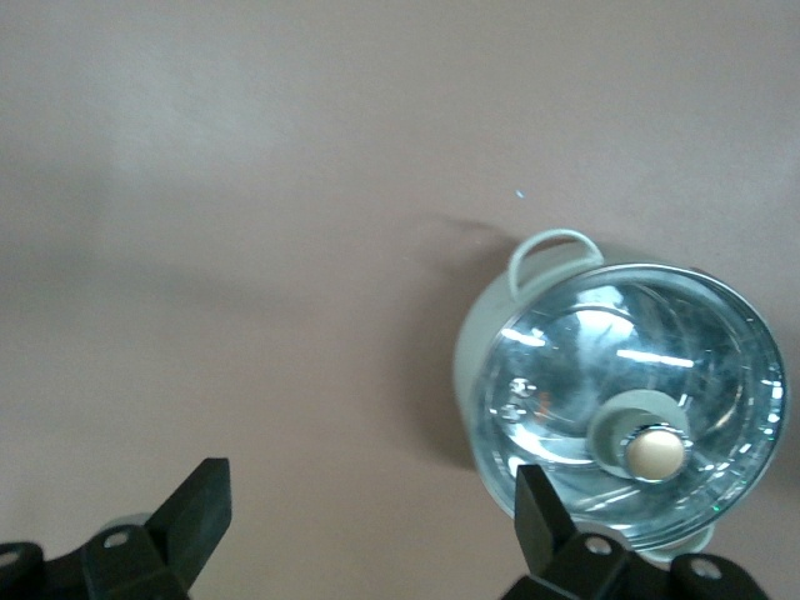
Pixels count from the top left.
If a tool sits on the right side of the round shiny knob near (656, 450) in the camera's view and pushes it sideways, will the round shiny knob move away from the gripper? No
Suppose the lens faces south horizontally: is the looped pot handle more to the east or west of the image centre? West
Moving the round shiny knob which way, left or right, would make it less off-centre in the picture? Left
